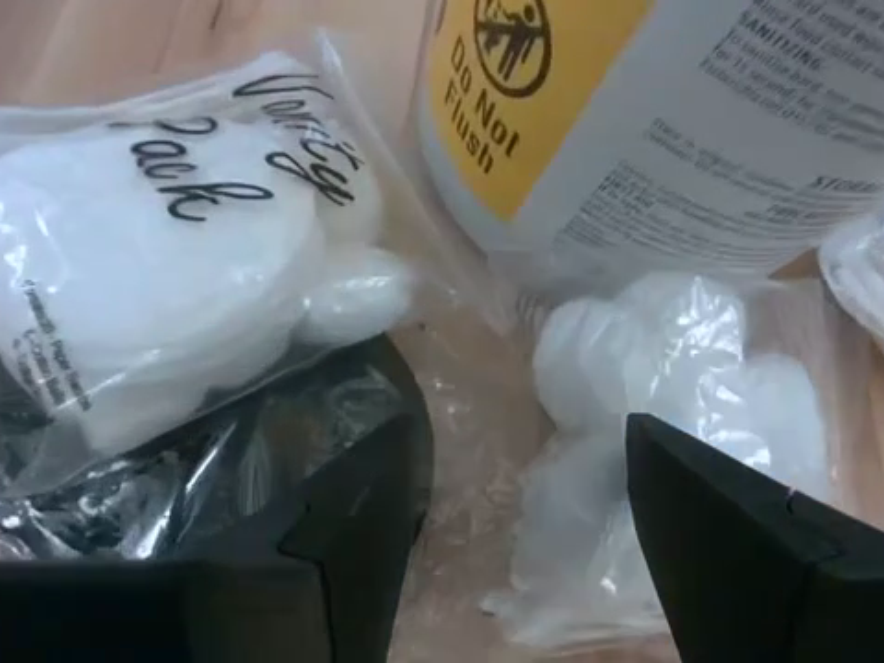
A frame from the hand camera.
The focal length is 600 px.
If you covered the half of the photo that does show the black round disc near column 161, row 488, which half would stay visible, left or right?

right

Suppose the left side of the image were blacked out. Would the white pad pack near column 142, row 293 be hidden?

yes

